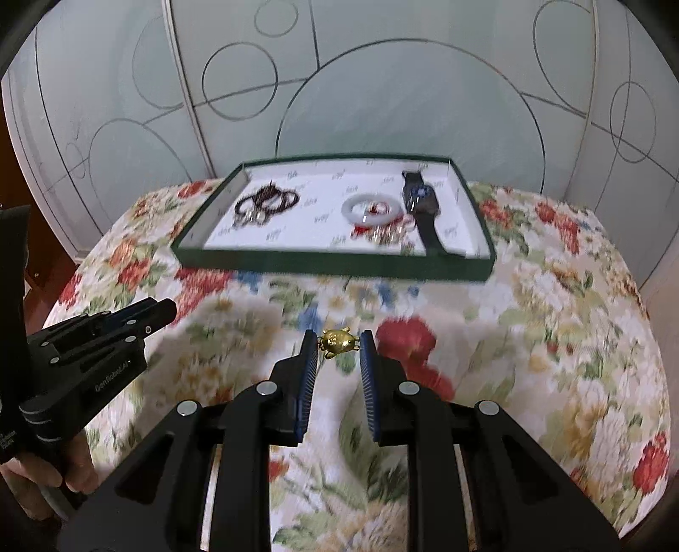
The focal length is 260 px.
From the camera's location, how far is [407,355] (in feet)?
0.598

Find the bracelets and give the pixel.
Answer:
(267, 204)

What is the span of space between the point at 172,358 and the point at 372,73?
1.402 ft

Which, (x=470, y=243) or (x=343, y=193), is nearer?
(x=470, y=243)

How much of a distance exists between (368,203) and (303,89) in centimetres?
21.8

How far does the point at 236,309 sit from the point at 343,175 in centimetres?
25.1

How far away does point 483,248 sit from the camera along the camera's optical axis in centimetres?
22.3

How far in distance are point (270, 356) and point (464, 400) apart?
0.148 m

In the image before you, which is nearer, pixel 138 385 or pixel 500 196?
pixel 138 385

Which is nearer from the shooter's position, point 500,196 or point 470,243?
point 470,243

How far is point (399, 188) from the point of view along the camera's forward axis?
1.091ft

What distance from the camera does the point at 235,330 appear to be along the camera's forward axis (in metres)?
0.210

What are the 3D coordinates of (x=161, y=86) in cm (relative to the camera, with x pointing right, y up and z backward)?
(-34.5, 36.6, -31.8)

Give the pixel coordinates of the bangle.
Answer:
[371, 210]

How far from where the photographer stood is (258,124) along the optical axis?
38.2cm

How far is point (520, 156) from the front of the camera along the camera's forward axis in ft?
1.067

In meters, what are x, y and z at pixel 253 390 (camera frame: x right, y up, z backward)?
(-0.028, -0.038, -0.076)

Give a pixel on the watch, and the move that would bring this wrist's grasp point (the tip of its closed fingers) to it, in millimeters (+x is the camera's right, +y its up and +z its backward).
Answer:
(422, 206), offset (93, 113, -149)

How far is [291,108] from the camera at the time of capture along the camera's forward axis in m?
0.353

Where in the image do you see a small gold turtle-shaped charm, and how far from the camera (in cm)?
(337,341), 12.5 cm

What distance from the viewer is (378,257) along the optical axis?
211 millimetres
